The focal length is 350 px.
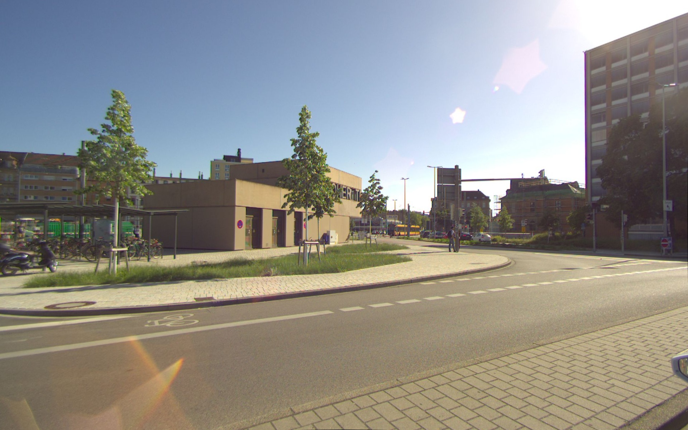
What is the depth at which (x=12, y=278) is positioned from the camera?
10959 mm

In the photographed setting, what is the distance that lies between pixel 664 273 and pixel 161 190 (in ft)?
92.9

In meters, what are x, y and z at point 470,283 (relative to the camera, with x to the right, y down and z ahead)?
(3.26, 1.67, 9.31)

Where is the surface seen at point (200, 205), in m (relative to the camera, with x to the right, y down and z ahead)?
(-10.09, -0.82, 24.41)

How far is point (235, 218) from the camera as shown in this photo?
23047 millimetres

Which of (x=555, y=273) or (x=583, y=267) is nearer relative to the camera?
(x=555, y=273)

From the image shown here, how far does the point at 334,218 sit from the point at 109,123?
2642 cm

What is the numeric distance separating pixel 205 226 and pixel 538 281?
20.8 meters

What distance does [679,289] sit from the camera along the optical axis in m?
8.12

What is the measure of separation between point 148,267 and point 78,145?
165 inches

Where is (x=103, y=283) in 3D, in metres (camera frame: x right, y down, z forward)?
(-6.61, 1.72, 9.59)

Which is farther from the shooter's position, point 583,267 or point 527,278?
point 583,267

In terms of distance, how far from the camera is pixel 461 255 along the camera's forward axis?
18.8 m

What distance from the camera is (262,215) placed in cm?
2591

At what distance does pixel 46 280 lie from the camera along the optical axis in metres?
9.97

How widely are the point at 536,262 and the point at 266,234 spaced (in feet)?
59.2

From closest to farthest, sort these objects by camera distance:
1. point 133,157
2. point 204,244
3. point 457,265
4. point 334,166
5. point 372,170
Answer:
point 133,157
point 457,265
point 204,244
point 372,170
point 334,166

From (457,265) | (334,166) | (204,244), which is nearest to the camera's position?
(457,265)

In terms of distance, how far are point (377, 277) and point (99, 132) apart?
31.4 feet

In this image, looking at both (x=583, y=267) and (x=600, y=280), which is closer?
(x=600, y=280)

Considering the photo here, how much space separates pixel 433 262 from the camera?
1450 cm

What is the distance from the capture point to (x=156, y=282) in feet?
31.4

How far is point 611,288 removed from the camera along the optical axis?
8.30 m
